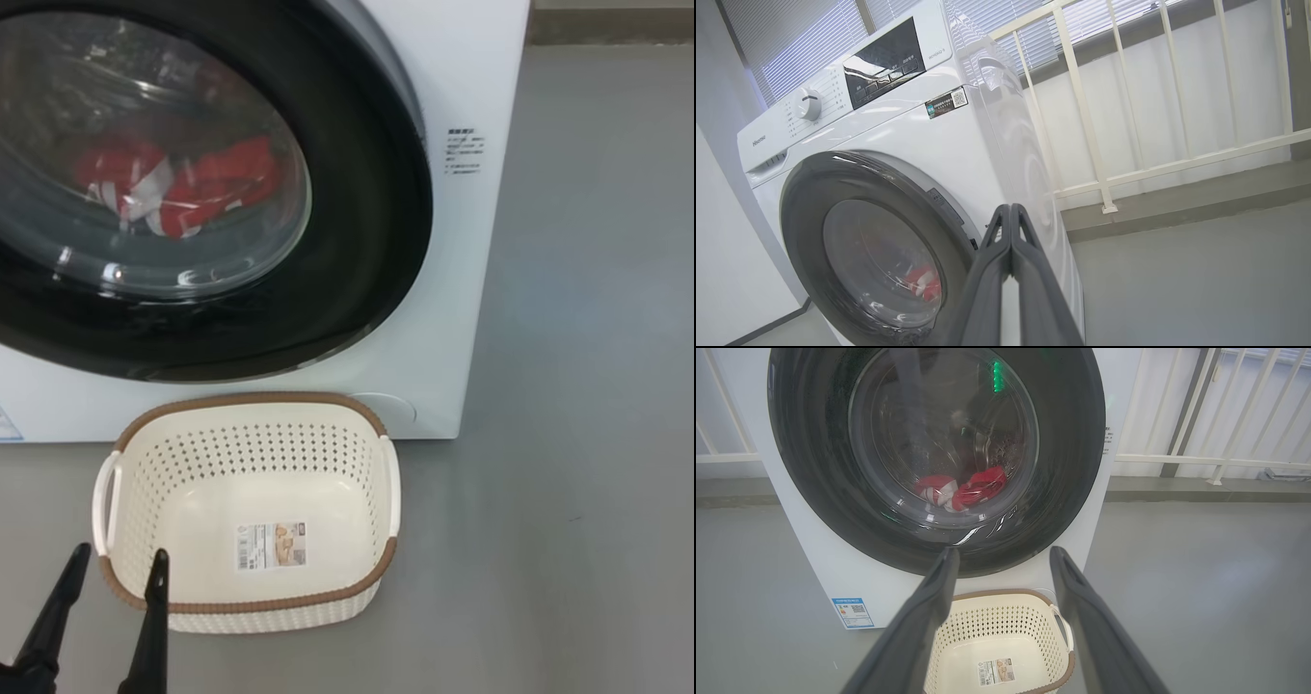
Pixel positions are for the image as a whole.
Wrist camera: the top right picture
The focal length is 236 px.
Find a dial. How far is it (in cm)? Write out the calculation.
Location: (807, 104)
Endpoints: (807, 88), (807, 119)
Span in the image = 119 − 88 = 31 px
Actual span ≈ 4.9 cm
Distance from the camera = focal length × actual span ÷ span in the image = 236 × 4.9 ÷ 31 = 37.3 cm
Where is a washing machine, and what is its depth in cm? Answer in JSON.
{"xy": [926, 158], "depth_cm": 36.3}
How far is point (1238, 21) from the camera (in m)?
0.879
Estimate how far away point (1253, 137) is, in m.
0.979
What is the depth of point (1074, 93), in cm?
117.8
